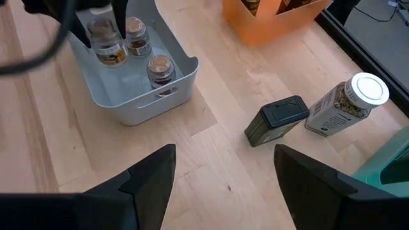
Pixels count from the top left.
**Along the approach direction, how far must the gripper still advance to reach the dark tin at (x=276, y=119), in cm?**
12.9 centimeters

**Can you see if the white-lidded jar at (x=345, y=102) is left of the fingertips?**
nope

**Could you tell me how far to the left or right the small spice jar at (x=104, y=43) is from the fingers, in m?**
0.136 meters left

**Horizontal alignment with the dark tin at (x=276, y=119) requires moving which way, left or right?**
right

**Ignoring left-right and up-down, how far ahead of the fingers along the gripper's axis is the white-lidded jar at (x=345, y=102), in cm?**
14.7 centimeters

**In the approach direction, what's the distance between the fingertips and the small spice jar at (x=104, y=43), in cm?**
17.4 centimeters

